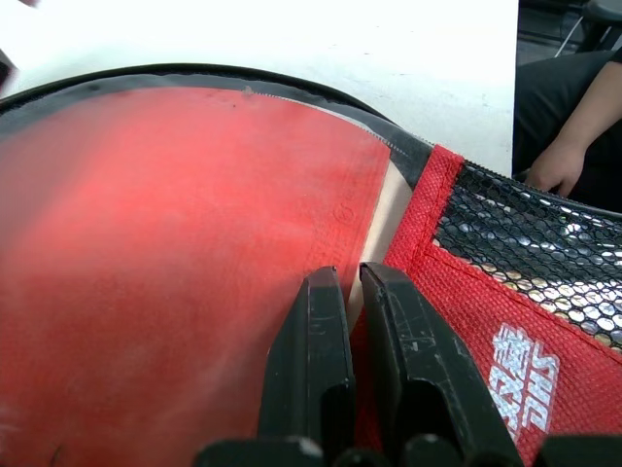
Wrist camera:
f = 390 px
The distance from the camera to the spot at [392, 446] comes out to 6.5 cm.
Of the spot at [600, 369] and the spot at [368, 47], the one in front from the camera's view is the spot at [600, 369].
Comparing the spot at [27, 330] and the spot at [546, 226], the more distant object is the spot at [546, 226].
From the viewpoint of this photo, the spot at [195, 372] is 9.2 cm away.
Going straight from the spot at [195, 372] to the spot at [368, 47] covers 19.9 cm.
